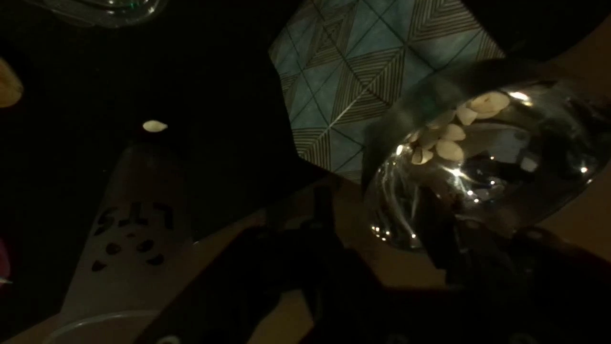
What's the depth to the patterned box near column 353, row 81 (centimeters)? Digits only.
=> 18.5
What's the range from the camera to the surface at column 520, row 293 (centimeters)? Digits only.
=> 8.5
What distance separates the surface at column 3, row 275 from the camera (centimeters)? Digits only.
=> 37.8
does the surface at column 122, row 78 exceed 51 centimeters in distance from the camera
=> no
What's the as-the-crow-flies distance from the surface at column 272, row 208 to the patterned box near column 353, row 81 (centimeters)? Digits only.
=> 27.7
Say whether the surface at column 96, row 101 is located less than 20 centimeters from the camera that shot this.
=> no
